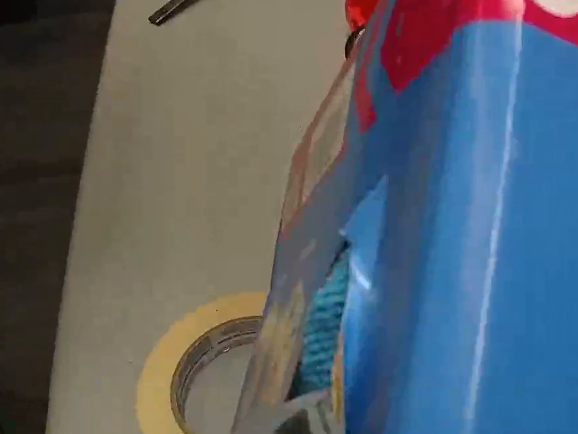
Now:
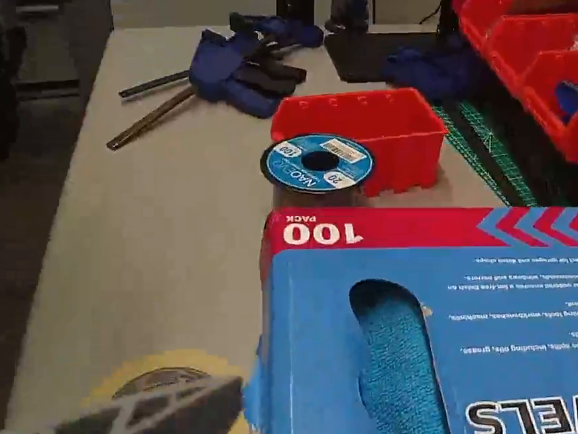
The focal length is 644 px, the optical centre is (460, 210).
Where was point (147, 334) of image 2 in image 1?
[211, 259]
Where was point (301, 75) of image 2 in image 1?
out of view
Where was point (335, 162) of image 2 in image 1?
hidden
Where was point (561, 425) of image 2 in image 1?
out of view
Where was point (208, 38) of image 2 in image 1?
out of view
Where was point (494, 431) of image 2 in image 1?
out of view
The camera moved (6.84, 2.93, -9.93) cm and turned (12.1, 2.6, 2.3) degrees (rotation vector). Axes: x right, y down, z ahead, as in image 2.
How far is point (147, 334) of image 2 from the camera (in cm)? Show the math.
Same point in image 1: (211, 259)
Lens distortion: too large to triangulate
Depth by eye ≈ 48.2 cm
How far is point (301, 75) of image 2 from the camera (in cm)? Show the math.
Same point in image 1: out of view, so can't triangulate
Depth by eye ≈ 84.8 cm
